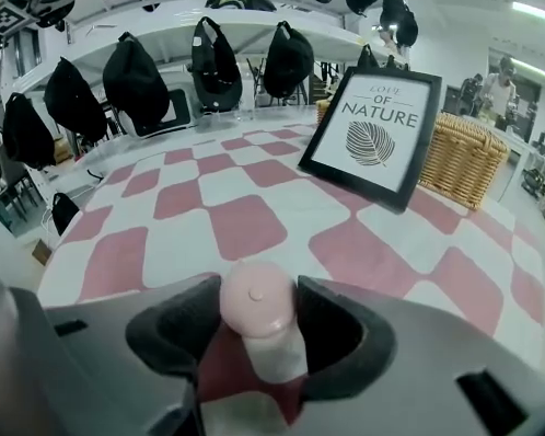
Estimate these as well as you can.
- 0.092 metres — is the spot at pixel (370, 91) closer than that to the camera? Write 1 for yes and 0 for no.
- 0
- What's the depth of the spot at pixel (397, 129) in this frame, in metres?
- roughly 0.163 metres
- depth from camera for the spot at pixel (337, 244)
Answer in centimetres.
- roughly 13.8 centimetres
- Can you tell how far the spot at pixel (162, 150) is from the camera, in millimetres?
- roughly 357 millimetres
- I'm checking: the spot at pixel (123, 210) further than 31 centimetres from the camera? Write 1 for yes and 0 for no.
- 0
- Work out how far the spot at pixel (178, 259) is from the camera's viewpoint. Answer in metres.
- roughly 0.129 metres
